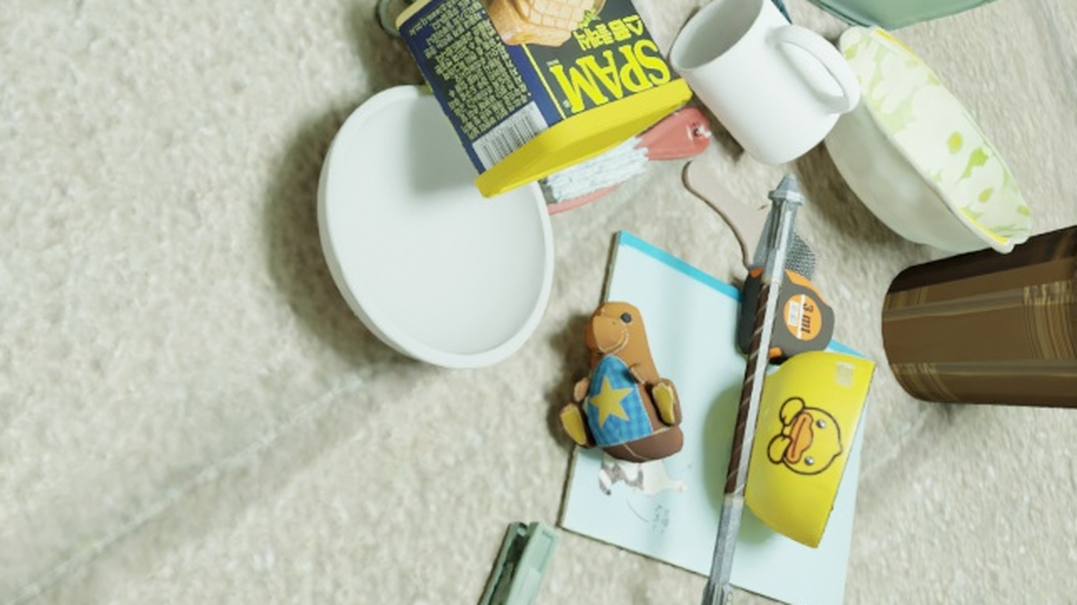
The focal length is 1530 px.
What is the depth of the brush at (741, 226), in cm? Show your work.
Opposite edges: (681, 178), (814, 277)
Physical size parallel to the image plane ≈ 10.9 cm
Size in pixels = √((814 - 681)² + (277 - 178)²) = 166 px
Depth = focal length · physical size / size in pixels = 1530 · 10.9 / 166 = 100.5 cm
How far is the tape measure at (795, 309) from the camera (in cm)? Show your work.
Opposite edges: (736, 315), (833, 314)
Physical size parallel to the image plane ≈ 6.2 cm
Size in pixels = √((833 - 736)² + (315 - 314)²) = 97 px
Depth = focal length · physical size / size in pixels = 1530 · 6.2 / 97 = 97.8 cm
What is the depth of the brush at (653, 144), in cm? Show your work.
Opposite edges: (547, 203), (709, 122)
Physical size parallel to the image plane ≈ 10.9 cm
Size in pixels = √((709 - 547)² + (203 - 122)²) = 181 px
Depth = focal length · physical size / size in pixels = 1530 · 10.9 / 181 = 92.1 cm
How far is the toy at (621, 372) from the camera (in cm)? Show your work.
Opposite edges: (622, 301), (622, 460)
Physical size parallel to the image plane ≈ 9.1 cm
Size in pixels = 460 - 301 = 159 px
Depth = focal length · physical size / size in pixels = 1530 · 9.1 / 159 = 87.6 cm
